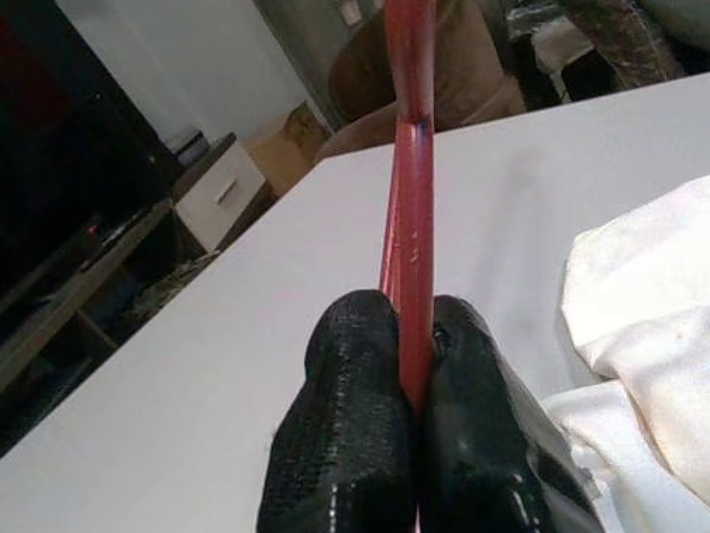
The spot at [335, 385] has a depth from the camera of 6.8 cm.
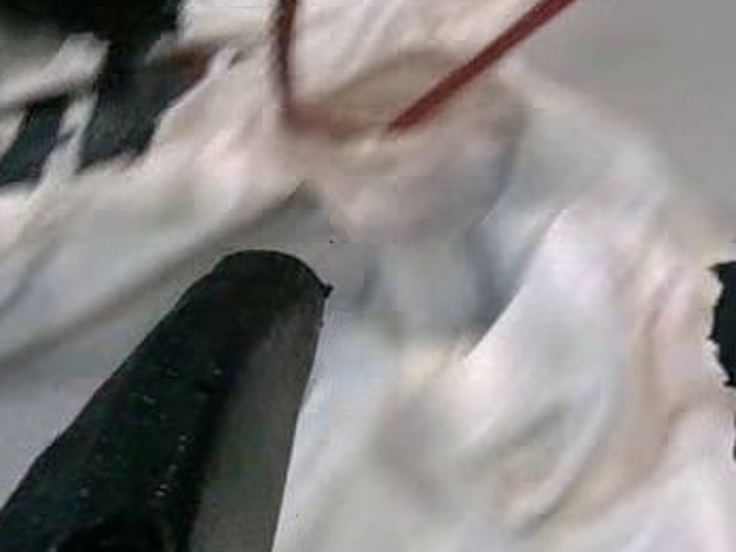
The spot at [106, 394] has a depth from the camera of 7.6 cm.
